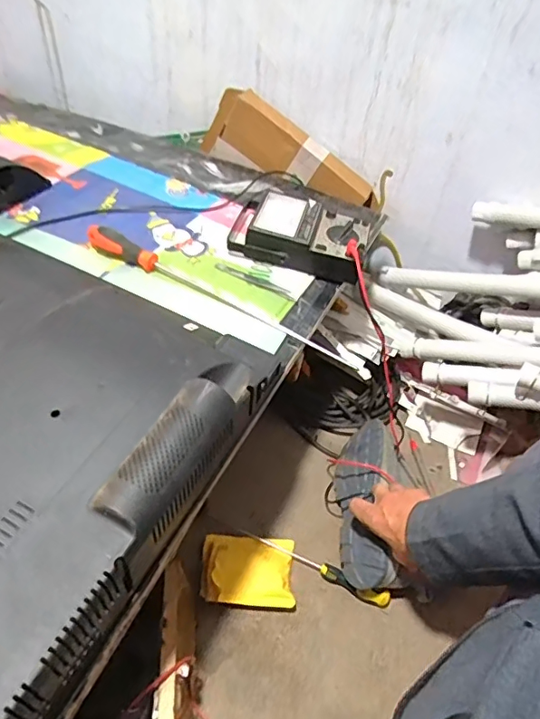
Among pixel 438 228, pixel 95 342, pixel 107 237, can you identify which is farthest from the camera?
pixel 438 228

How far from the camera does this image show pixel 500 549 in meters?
0.47

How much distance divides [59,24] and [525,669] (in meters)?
1.14

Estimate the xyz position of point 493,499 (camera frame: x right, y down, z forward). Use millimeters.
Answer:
(208, 131, 490)

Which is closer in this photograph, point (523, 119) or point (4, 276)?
point (4, 276)

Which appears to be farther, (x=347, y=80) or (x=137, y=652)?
(x=347, y=80)

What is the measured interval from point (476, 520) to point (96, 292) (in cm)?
45.7

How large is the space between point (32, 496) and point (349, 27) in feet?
2.45

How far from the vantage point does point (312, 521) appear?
0.79m

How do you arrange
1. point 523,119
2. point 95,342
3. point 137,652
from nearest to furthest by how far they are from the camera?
1. point 95,342
2. point 137,652
3. point 523,119

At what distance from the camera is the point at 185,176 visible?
2.820 feet

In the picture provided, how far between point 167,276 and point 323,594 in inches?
18.95

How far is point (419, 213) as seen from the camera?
0.90m

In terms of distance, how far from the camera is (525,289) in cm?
80.0

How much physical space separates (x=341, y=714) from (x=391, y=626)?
12.7 centimetres

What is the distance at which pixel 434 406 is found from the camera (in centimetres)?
93.4

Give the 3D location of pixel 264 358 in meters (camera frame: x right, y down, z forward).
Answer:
(-0.006, -0.001, 0.557)

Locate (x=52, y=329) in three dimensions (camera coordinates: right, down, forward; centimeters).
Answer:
(-21.1, -2.9, 50.8)

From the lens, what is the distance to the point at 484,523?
0.49 m

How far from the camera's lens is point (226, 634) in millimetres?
681

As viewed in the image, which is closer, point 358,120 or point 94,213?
point 94,213

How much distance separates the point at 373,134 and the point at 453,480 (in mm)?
580

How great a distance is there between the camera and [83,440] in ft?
1.42
